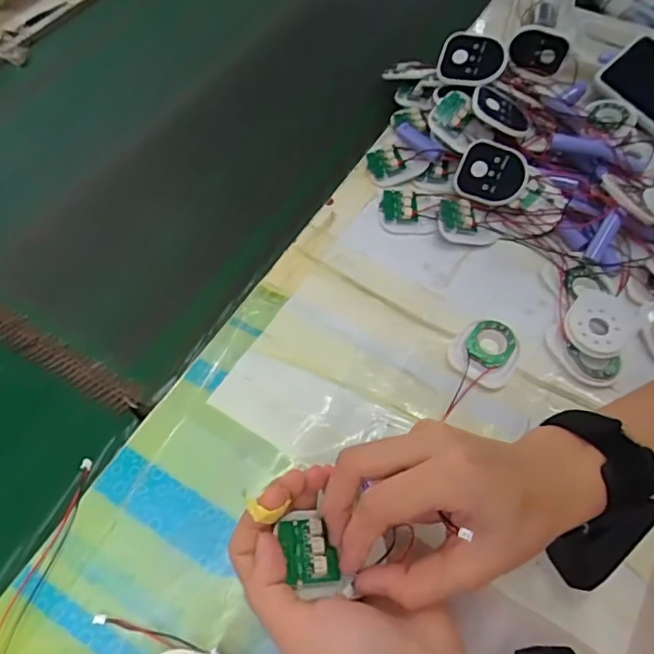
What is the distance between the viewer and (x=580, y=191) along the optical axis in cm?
46.7

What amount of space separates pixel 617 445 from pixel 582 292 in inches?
6.84

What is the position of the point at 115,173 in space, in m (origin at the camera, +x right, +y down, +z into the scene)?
(-0.223, -0.162, 0.580)

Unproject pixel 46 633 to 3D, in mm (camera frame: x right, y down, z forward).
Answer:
(-156, 171, 308)

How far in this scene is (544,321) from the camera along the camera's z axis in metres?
0.427

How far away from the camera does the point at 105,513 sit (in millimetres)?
344

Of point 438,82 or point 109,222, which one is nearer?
point 438,82

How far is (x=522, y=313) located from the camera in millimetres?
433

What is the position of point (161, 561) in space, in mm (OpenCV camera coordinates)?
(-100, 141, 331)

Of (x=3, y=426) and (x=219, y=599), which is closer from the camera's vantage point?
(x=219, y=599)

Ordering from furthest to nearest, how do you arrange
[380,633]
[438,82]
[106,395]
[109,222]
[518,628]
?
[109,222], [438,82], [106,395], [518,628], [380,633]

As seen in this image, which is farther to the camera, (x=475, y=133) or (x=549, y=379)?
(x=475, y=133)

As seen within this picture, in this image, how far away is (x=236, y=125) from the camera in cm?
50.4

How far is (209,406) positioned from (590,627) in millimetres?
270

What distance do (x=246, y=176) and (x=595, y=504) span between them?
0.411m

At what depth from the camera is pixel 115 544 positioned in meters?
0.335

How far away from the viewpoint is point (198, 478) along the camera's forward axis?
1.170 feet

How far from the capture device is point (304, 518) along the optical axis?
0.982 feet

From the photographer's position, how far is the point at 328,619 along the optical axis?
9.58 inches

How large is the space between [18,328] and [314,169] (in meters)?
0.284

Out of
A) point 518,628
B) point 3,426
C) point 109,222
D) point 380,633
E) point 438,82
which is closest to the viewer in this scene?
point 380,633

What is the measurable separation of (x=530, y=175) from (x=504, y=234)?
0.174ft

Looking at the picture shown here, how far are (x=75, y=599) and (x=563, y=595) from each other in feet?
0.936
